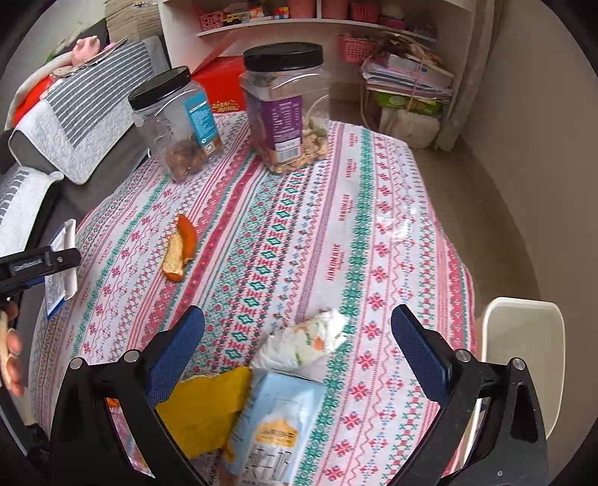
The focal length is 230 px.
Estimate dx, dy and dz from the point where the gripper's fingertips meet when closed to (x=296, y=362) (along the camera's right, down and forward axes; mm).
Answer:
(-3, 54, 30)

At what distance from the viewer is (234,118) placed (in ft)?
1.247

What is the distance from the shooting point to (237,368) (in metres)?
0.168

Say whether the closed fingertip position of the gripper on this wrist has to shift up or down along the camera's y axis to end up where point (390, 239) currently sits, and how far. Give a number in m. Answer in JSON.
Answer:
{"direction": "up", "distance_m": 0.042}

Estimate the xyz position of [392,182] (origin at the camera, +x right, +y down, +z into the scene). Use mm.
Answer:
(125, -83, 285)

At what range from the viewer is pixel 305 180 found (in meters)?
0.296

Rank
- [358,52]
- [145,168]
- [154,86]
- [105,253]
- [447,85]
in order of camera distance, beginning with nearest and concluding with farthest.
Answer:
1. [154,86]
2. [105,253]
3. [145,168]
4. [447,85]
5. [358,52]

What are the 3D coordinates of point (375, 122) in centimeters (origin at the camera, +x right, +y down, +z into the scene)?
(29.2, -46.5, 75.8)

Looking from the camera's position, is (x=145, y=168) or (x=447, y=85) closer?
(x=145, y=168)

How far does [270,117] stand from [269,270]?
6.60 inches

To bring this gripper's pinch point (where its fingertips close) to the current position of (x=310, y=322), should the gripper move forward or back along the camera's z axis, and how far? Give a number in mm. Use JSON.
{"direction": "forward", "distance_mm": 51}

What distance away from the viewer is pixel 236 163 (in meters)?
0.320

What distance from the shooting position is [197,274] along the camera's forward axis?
23.2 cm

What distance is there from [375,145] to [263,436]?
1.294 ft

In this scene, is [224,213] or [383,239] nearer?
[383,239]

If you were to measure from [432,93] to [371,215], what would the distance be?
0.677 metres

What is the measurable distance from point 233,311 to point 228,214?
4.80 inches

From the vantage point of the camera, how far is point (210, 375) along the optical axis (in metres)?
0.170

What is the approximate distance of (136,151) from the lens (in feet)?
2.261

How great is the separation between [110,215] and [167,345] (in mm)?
364

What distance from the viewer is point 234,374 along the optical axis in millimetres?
162

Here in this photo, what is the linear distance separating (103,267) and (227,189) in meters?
0.215

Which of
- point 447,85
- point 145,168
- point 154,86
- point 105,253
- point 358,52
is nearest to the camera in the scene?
point 154,86

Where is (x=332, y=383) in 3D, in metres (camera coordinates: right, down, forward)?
(0.028, 0.119, 0.170)

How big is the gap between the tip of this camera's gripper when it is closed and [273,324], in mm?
87

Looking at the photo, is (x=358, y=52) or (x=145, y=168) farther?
(x=358, y=52)

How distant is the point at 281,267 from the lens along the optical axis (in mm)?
233
